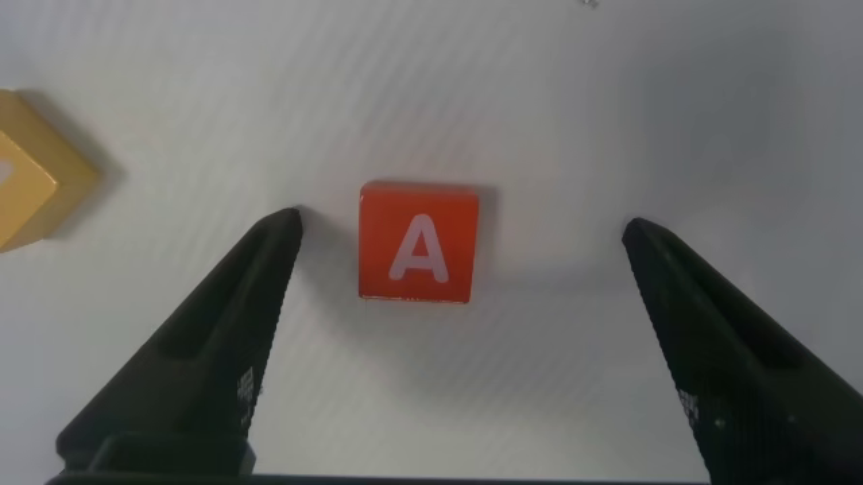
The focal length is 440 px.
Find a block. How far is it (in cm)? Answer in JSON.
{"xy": [418, 216], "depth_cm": 11.0}
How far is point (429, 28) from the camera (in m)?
0.112
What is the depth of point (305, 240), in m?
0.127
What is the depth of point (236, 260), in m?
0.099
